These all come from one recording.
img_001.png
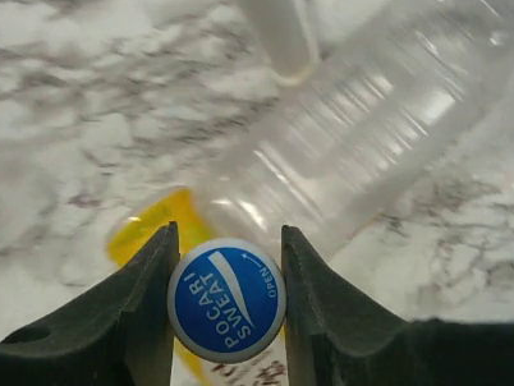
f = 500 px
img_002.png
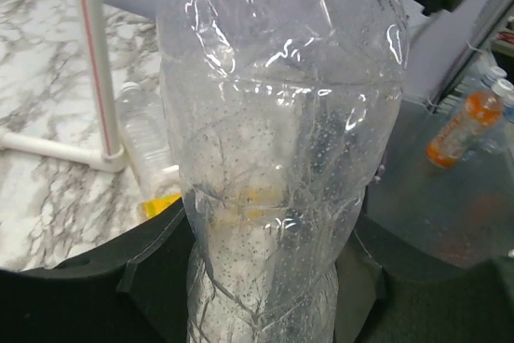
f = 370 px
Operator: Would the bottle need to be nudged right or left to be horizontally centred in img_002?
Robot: left
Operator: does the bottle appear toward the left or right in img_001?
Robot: right
